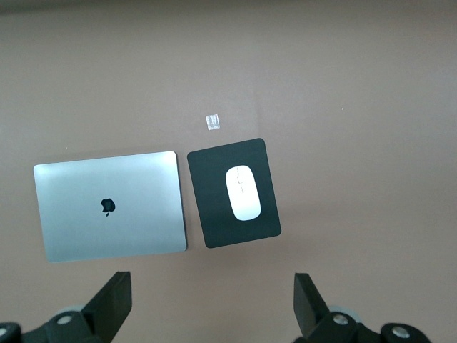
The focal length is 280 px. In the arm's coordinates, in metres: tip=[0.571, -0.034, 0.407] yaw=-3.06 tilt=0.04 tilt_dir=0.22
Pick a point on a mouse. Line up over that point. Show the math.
Mouse: at (243, 193)
Going straight down, the gripper lands at: (234, 185)
Gap right in the picture ≈ 0.019 m
Gap up in the picture ≈ -0.016 m
Picture right, in the arm's axes = (cos(yaw), sin(yaw)) = (cos(-3.06), sin(-3.06)) = (-0.997, -0.082)
Picture up, in the arm's axes = (-sin(yaw), cos(yaw)) = (0.082, -0.997)
Move = gap right · picture right + gap up · picture up = 0.019 · (-0.997, -0.082) + (-0.016) · (0.082, -0.997) = (-0.020, 0.014) m
Target = tip + move = (0.571, -0.034) + (-0.020, 0.014) = (0.551, -0.020) m
Length of the move = √((-0.020)² + 0.014²) = 0.024 m
Lined up before the move (within 0.02 m)? 0.024 ≥ 0.02, so no
